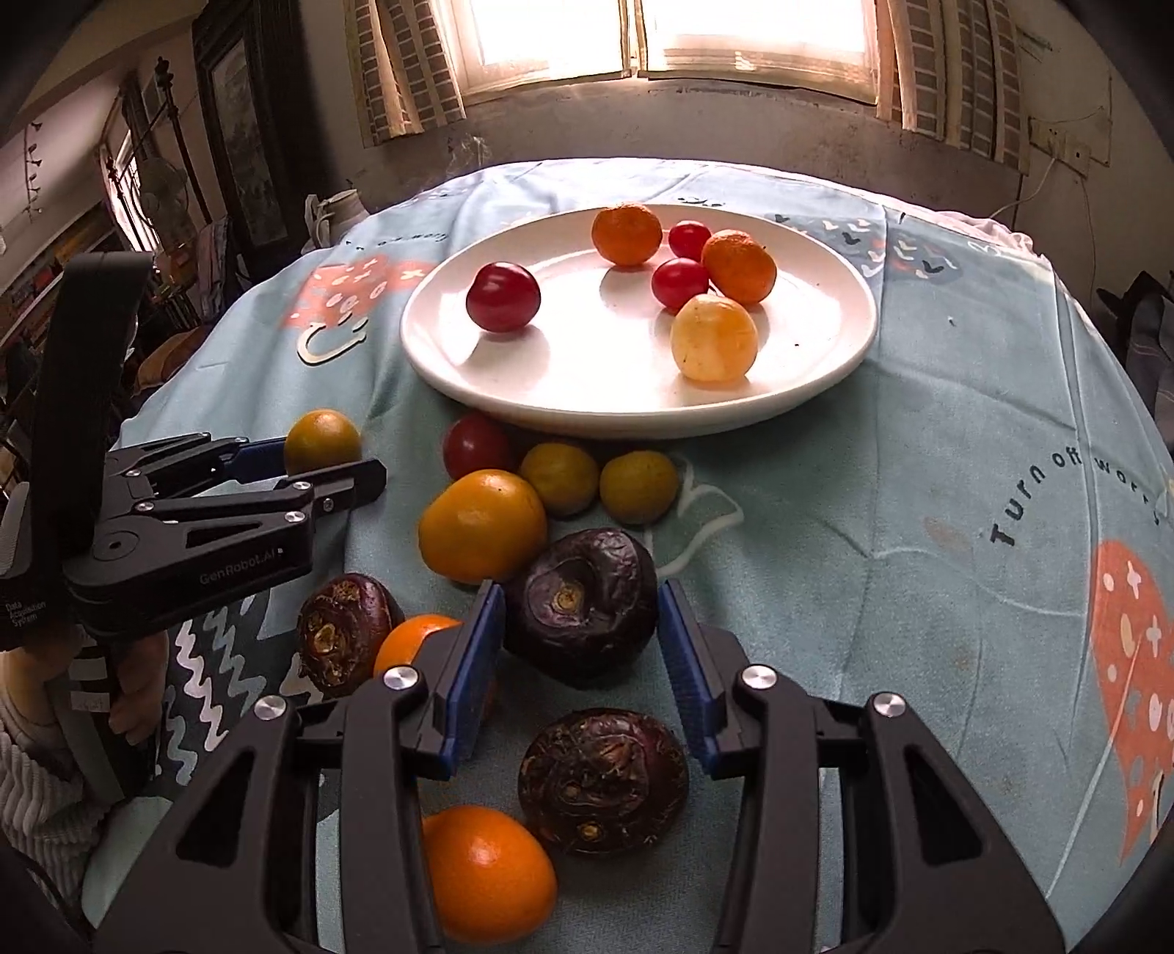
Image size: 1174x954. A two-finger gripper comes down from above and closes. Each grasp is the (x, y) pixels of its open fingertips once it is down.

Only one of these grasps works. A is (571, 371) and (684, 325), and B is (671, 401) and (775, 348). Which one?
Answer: B

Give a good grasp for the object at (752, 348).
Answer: [[657, 352], [770, 376]]

